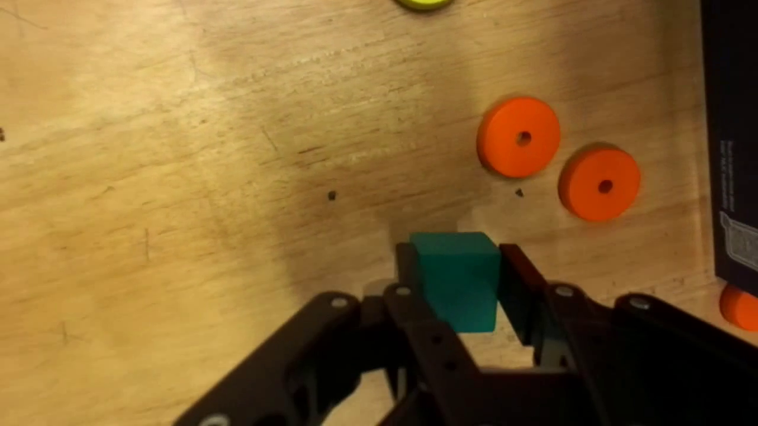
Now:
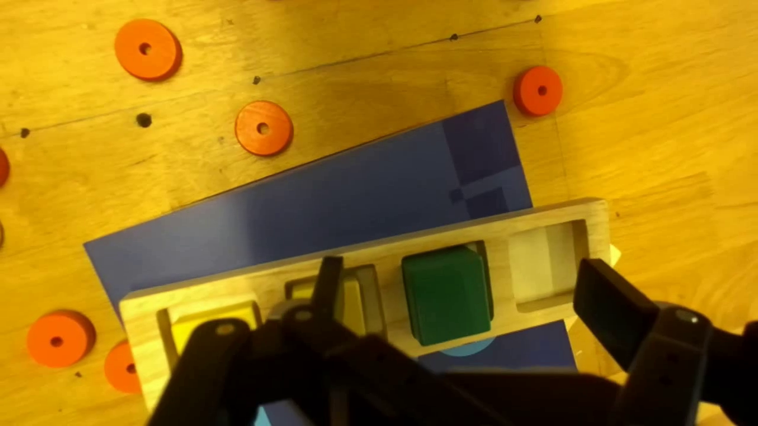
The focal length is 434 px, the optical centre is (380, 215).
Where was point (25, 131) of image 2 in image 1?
out of view
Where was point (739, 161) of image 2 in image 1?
out of view
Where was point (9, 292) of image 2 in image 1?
[458, 63]
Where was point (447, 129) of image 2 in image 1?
out of view
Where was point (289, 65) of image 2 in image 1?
out of view
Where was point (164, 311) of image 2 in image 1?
out of view
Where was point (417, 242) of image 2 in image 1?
out of view
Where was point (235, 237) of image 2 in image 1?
out of view
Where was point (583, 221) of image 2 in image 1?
out of view
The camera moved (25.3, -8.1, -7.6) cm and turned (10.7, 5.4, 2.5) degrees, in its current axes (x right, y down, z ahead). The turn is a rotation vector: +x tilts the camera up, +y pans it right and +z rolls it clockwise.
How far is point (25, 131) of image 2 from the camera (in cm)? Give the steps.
In image 1: out of view, so can't triangulate
Depth ≈ 27.1 cm
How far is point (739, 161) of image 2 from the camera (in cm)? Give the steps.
In image 1: out of view, so can't triangulate
Depth ≈ 37.7 cm
